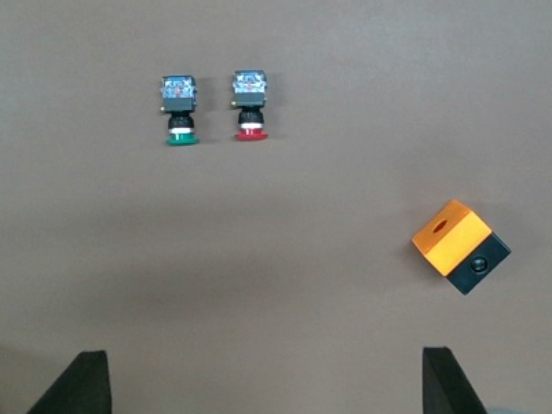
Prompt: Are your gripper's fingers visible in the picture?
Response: Yes, two dark fingers are visible at the bottom edge.

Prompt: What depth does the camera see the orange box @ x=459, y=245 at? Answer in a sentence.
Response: From the viewpoint of this photo, the orange box @ x=459, y=245 is 57.1 cm away.

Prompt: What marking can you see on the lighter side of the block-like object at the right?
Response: There is a dark oval mark or hole on its orange face.

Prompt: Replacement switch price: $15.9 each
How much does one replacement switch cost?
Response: One replacement switch costs $15.9.

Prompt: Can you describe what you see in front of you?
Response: I see a plain grey surface with two small push-button switches near the top, one with a green cap and one with a red cap. To the right is a tilted orange and black box-like object, and my dark gripper fingers show at the bottom.

